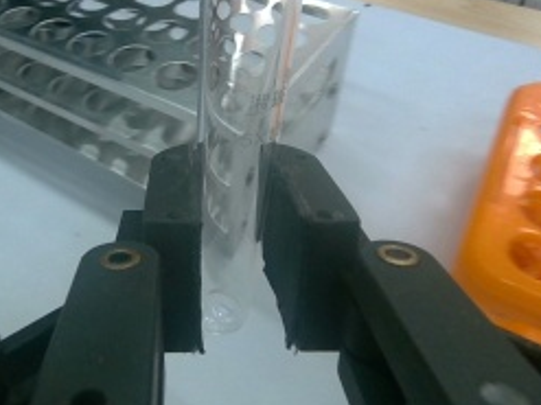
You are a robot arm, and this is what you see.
Any idea how far the point at column 125, row 93 is from the point at column 285, row 239 in mm? -> approximately 121 mm
Camera distance of the point at column 64, row 40 in mm? -> approximately 196 mm
What's the depth to the point at column 274, row 176 in mm? -> approximately 95 mm
is the point at column 371, row 88 behind the point at column 526, row 217 depth-wise
True or false? -> true
What's the distance from my viewpoint to the point at column 362, row 303 in mm? -> approximately 76 mm
What's the camera depth reading for the point at column 285, row 239 in mm? -> approximately 88 mm
Estimate the distance from the camera to the point at column 125, row 93. I need it in mm. -> approximately 181 mm
Find the real distance, not the image one, between the point at column 371, row 88 and the point at column 64, row 40. I need it in mm. -> approximately 189 mm
